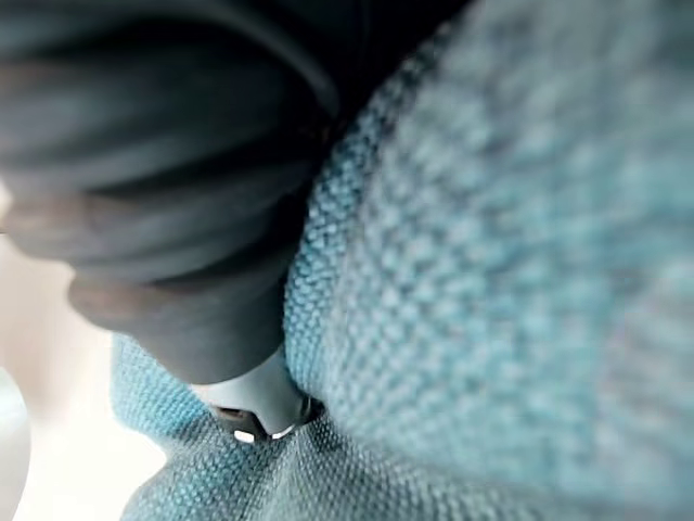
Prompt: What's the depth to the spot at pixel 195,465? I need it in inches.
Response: 3.3

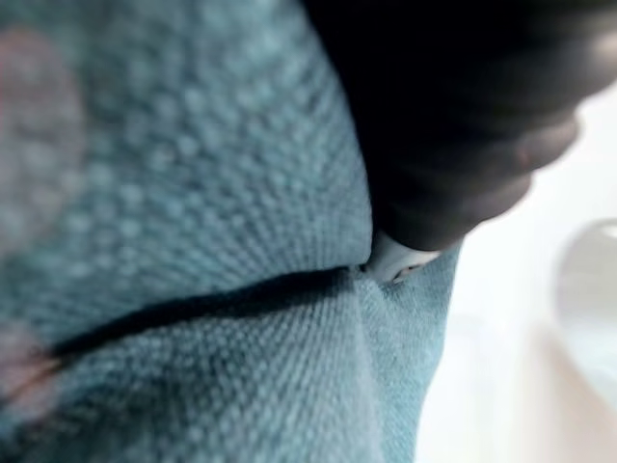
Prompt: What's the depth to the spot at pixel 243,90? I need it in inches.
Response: 1.7

